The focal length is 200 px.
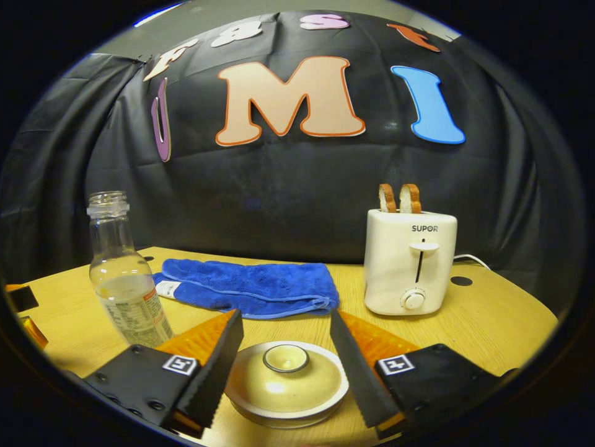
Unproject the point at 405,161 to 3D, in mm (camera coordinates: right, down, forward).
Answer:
(261, -172, 407)

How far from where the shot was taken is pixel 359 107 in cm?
39.8

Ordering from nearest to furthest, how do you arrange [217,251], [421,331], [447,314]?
[421,331] < [447,314] < [217,251]

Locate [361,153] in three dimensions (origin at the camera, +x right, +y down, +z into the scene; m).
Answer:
(0.153, -0.188, 0.426)

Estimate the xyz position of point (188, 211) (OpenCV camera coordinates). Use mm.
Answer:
(-341, -45, 550)

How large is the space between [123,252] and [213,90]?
589mm

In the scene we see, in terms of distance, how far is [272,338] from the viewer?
217 mm

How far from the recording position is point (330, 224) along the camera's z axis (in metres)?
0.48

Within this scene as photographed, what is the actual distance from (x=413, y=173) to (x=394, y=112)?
0.19 meters

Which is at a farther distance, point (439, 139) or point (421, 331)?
point (439, 139)

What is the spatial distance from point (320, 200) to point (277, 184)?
11.6cm

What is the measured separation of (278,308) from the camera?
27.4 cm

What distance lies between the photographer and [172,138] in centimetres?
48.7

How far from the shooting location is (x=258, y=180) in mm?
486

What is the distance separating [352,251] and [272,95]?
51.2 cm

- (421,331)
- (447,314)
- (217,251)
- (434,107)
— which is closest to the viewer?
(421,331)

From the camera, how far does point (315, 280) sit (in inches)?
14.11

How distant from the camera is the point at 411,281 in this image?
0.755 feet

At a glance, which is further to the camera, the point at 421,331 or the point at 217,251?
the point at 217,251

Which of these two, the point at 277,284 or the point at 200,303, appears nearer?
the point at 200,303

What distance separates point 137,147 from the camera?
52.4cm

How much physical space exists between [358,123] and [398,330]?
48.4 cm

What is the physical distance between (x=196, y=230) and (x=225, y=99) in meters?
0.46
